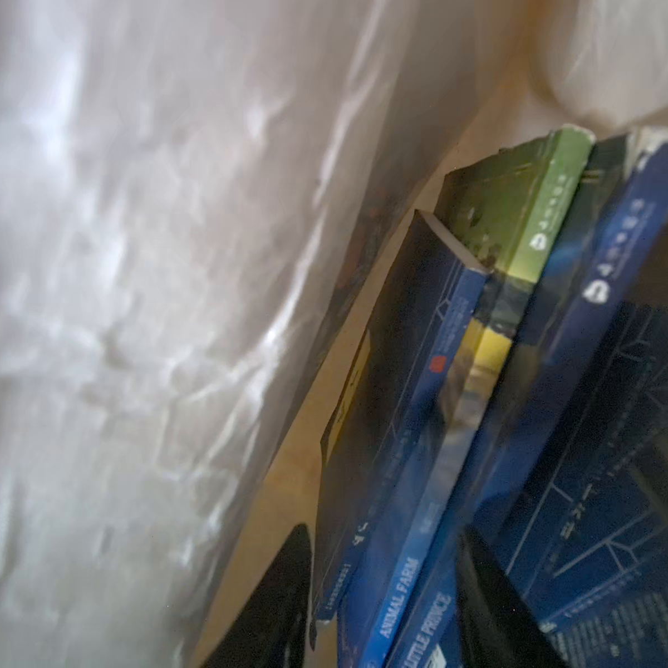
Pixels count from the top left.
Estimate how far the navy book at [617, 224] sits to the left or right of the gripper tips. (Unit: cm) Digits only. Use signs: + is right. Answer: +4.9
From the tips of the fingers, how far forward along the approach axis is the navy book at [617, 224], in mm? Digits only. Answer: 18
